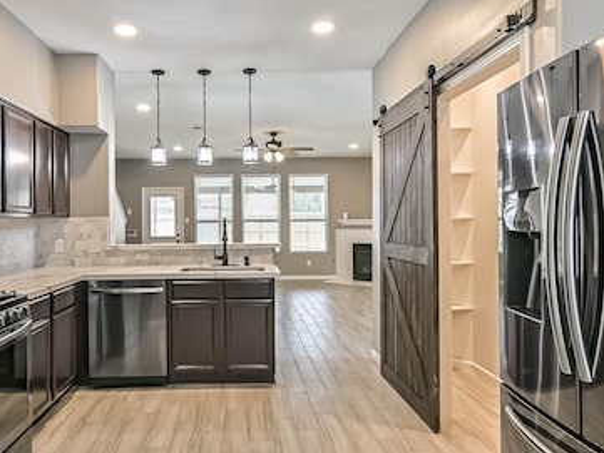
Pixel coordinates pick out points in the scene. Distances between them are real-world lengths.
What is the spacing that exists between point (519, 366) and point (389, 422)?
72.7 inches

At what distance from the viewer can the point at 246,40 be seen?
4.22 meters

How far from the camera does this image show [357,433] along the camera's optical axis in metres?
3.48

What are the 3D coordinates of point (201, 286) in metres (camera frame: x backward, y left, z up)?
(-4.29, 0.82, -0.48)

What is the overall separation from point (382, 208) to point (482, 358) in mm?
1600

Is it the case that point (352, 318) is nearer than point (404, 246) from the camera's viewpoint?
No

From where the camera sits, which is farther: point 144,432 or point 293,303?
point 293,303

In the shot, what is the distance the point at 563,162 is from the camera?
1.63 m

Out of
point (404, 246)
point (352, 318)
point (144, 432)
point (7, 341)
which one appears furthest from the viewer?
point (352, 318)

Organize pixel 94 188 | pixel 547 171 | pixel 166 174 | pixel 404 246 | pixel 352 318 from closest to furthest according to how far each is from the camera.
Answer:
pixel 547 171, pixel 404 246, pixel 94 188, pixel 352 318, pixel 166 174

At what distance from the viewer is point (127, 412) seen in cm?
372

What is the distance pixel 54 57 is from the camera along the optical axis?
4.35 m

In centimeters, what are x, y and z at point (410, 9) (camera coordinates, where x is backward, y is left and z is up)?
(-372, -72, 147)

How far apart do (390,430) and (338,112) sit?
16.0 ft

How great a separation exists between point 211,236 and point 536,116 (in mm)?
10504

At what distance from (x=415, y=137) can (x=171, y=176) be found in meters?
8.71

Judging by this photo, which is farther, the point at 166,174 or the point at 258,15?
the point at 166,174

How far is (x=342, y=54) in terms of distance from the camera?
465cm

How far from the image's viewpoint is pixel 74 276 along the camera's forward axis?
4020 mm

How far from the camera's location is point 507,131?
2082mm

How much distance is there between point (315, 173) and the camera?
40.0 feet

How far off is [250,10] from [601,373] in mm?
2983

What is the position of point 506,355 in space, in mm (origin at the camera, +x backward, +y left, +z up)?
(-2149, -750, -480)
